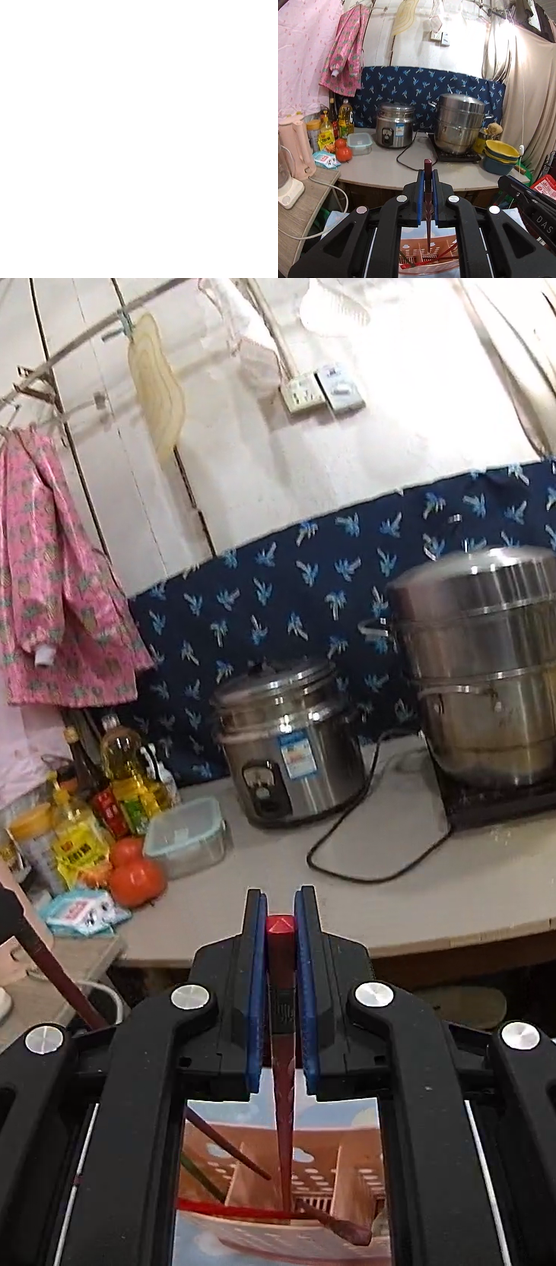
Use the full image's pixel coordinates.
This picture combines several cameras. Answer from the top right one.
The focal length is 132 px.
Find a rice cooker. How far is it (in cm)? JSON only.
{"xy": [394, 128], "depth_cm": 71.6}
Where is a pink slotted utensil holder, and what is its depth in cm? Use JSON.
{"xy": [440, 241], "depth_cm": 22.5}
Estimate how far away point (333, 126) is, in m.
0.670
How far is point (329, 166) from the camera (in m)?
0.462
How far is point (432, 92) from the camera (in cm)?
94.0
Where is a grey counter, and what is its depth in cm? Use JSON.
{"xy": [385, 168], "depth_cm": 59.2}
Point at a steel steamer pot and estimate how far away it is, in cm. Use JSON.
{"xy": [458, 124], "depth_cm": 66.0}
